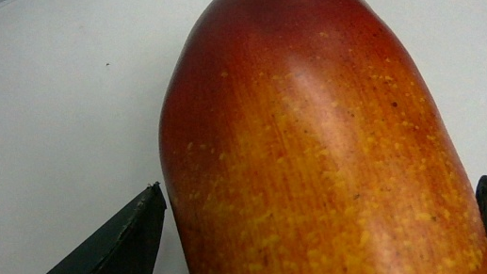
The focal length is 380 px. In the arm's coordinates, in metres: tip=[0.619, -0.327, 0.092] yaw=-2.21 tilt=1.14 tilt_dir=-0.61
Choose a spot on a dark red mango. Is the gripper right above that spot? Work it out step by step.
Dark red mango: at (312, 162)
Spot straight below the gripper: (316, 190)
Gap right in the picture ~ 0.000 m
Gap up in the picture ~ -0.011 m (as if seen from straight overhead; perspective puts the point's pixel above the landing spot)
Picture right, in the arm's axes = (cos(yaw), sin(yaw)) = (cos(-2.21), sin(-2.21)) = (-0.597, -0.803)
Picture up, in the arm's axes = (-sin(yaw), cos(yaw)) = (0.803, -0.597)
Move = gap right * picture right + gap up * picture up = 0.000 * (-0.597, -0.803) + (-0.011) * (0.803, -0.597) = (-0.009, 0.007) m
New position = tip + move = (0.619, -0.327) + (-0.009, 0.007) = (0.610, -0.320) m
Distance to move = sqrt((-0.009)**2 + 0.007**2) = 0.011 m
Lined up (within 0.02 m)? 0.011 < 0.02, so yes
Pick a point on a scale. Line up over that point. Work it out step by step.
Scale: at (68, 57)
Spot straight below the gripper: (316, 190)
Gap right in the picture ~ -0.098 m
Gap up in the picture ~ 0.068 m
Picture right, in the arm's axes = (cos(yaw), sin(yaw)) = (cos(-2.21), sin(-2.21)) = (-0.597, -0.803)
Picture up, in the arm's axes = (-sin(yaw), cos(yaw)) = (0.803, -0.597)
Move = gap right * picture right + gap up * picture up = -0.098 * (-0.597, -0.803) + 0.068 * (0.803, -0.597) = (0.113, 0.038) m
New position = tip + move = (0.619, -0.327) + (0.113, 0.038) = (0.732, -0.289) m
Distance to move = sqrt(0.113**2 + 0.038**2) = 0.119 m
Already lined up (within 0.02 m)? 0.119 >= 0.02, so no
